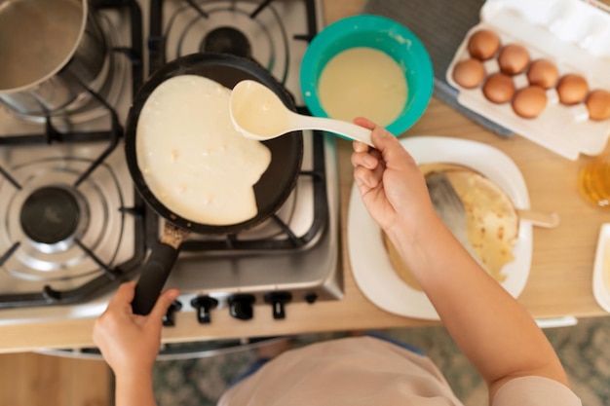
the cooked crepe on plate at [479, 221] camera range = 87.7 cm.
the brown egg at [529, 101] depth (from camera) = 86.1 cm.
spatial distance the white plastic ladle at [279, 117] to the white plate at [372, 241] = 23.1 cm.
